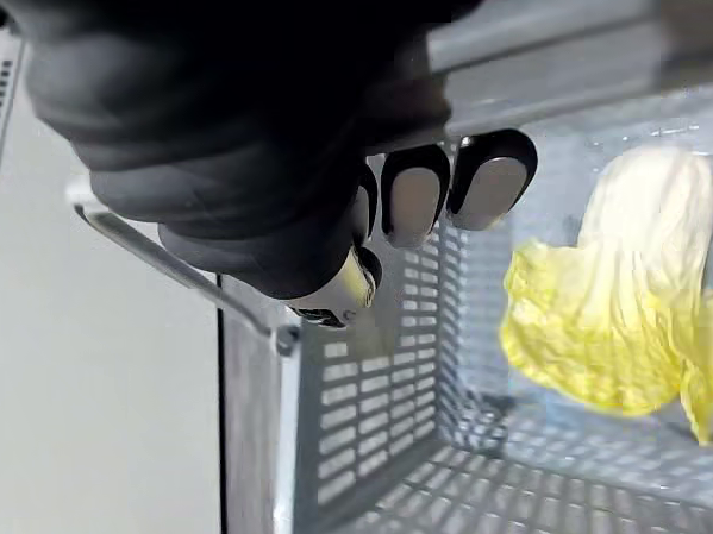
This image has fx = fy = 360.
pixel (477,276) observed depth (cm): 31.5
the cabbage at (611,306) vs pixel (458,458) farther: pixel (458,458)
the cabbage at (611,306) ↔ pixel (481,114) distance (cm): 20.8
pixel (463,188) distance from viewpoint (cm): 10.0
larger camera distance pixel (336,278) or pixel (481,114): pixel (336,278)
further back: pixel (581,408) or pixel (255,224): pixel (581,408)
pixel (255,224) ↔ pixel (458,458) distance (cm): 29.3
